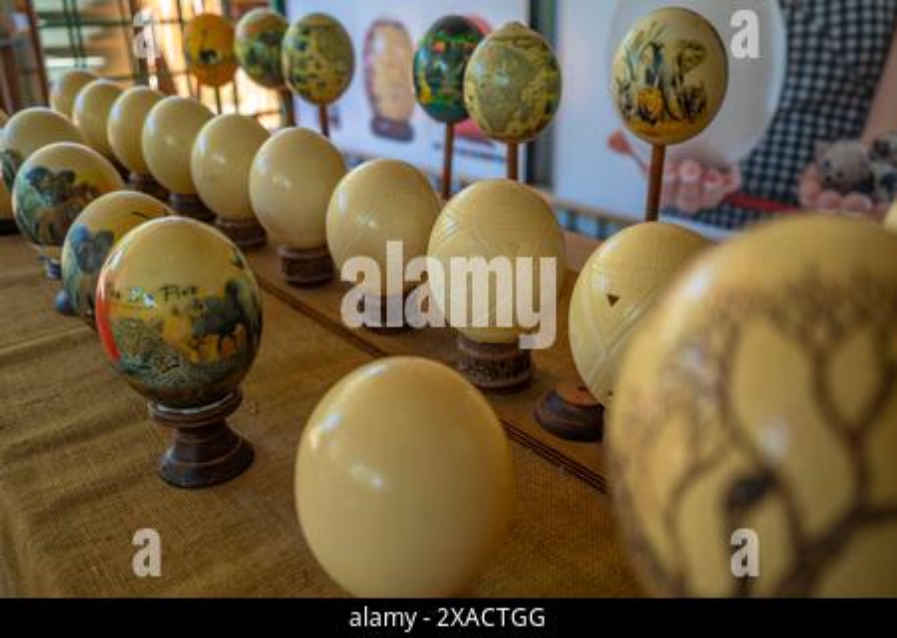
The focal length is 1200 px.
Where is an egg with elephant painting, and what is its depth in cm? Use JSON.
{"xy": [178, 312], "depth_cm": 88.9}
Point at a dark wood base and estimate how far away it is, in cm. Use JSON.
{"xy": [202, 445], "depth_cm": 98.1}
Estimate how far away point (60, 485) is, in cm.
97.7
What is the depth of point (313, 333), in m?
1.24
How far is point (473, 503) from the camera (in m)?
0.76
